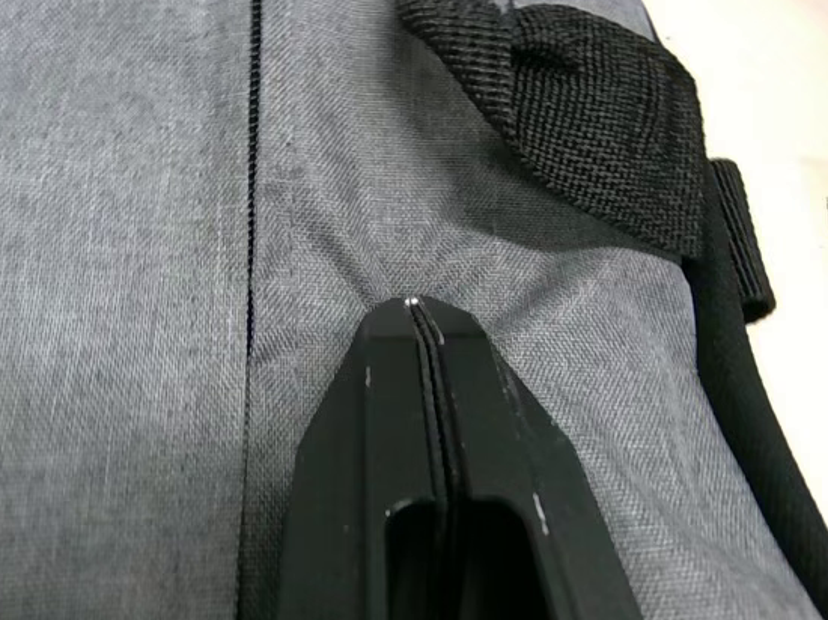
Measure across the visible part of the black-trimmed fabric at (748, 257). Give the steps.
True span ≈ 3.3 cm
Endpoints: (727, 160), (761, 317)
Span in the image = √((761 - 727)² + (317 - 160)²) = 161 px
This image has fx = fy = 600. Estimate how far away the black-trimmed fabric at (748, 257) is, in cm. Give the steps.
Distance = focal length × true span / span in the image = 600 × 3.3 / 161 = 12.3 cm
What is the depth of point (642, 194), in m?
0.107
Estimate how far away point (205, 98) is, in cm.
10.6
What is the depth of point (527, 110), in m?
0.105
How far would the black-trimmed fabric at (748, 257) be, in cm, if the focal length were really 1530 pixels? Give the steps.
Distance = focal length × true span / span in the image = 1530 × 3.3 / 161 = 31.4 cm
